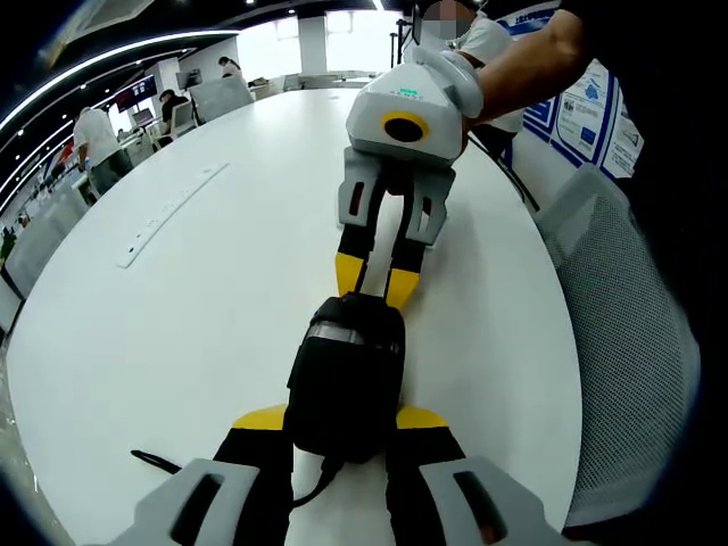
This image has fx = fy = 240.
Depth to the point at x=159, y=212, please.
31.2 cm
please estimate depth for the point at x=441, y=271
22.8 cm
the point at x=405, y=395 or the point at x=519, y=163 nearer to camera
the point at x=405, y=395
What's the distance from my viewpoint to the point at x=243, y=213?
28.8 cm
Which one is closer to the lens, the point at x=379, y=112 or the point at x=300, y=109, in this image?
the point at x=379, y=112
Kindly provide the distance between the point at x=519, y=163 and the point at x=405, y=395.
295.1 cm
